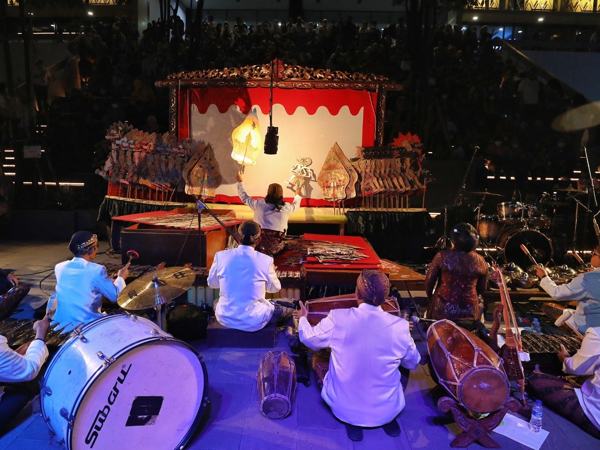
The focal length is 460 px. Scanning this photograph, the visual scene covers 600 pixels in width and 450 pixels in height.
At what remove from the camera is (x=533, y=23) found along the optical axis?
13.8m

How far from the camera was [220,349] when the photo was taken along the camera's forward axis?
16.5 ft

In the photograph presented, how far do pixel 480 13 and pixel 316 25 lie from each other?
4.88 m

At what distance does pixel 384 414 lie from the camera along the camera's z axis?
355 cm

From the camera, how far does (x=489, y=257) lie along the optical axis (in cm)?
761

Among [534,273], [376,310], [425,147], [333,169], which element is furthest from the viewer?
[425,147]

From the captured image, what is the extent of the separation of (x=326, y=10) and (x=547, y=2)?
655cm

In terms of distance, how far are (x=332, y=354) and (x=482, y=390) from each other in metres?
1.10

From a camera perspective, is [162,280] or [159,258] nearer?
[162,280]

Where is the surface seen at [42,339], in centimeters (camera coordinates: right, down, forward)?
(-187, 83, 329)

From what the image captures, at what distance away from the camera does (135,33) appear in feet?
42.1

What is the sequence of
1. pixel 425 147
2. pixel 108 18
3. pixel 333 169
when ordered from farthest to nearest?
pixel 108 18 → pixel 425 147 → pixel 333 169

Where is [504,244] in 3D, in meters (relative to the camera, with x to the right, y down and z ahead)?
(3.37, 0.33, 7.81)

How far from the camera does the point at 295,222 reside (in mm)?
9019

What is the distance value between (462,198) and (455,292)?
13.9 ft

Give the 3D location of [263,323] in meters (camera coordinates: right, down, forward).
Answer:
(-0.39, 1.05, 4.92)

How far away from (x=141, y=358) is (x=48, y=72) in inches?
480

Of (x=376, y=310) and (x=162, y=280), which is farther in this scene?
(x=162, y=280)

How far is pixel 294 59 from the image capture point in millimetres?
12418

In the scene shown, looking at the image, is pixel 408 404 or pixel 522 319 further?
pixel 522 319

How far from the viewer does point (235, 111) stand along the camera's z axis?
9.79 m

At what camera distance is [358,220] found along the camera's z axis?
30.0ft

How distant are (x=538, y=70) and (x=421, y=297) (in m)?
9.26
